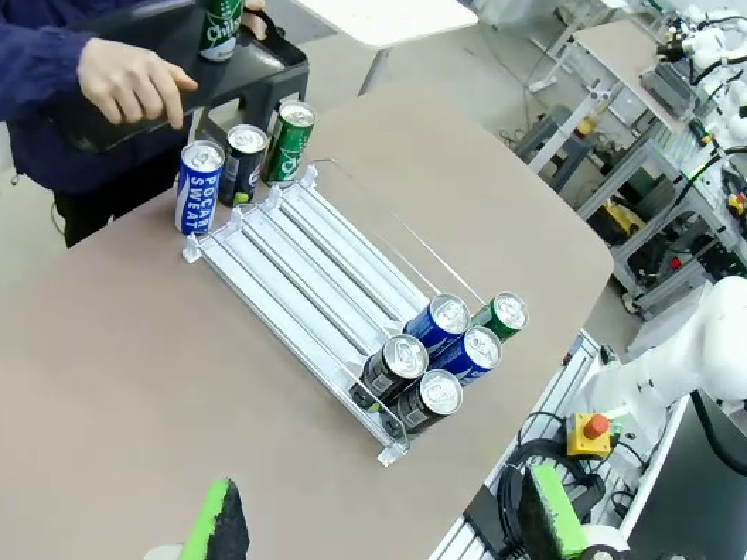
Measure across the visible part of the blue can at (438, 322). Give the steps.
Real span ≈ 4.9 cm
Edge pixels: (425, 308), (455, 340)
Span in pixels = √((455 - 425)² + (340 - 308)²) = 44 px
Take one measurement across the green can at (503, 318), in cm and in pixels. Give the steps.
Real span ≈ 4.6 cm
Edge pixels: (489, 303), (515, 331)
Span in pixels = √((515 - 489)² + (331 - 303)²) = 38 px
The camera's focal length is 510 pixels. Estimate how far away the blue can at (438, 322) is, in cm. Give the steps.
Depth = focal length × real span / span in pixels = 510 × 4.9 / 44 = 56.8 cm
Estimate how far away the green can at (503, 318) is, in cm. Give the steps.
Depth = focal length × real span / span in pixels = 510 × 4.6 / 38 = 61.7 cm
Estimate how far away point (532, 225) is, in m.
0.915
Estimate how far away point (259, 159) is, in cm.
63.4
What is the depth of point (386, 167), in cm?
84.4
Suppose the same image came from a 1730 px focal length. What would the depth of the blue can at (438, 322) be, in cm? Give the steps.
Depth = focal length × real span / span in pixels = 1730 × 4.9 / 44 = 192.7 cm
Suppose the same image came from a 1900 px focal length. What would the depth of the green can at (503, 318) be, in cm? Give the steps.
Depth = focal length × real span / span in pixels = 1900 × 4.6 / 38 = 230.0 cm
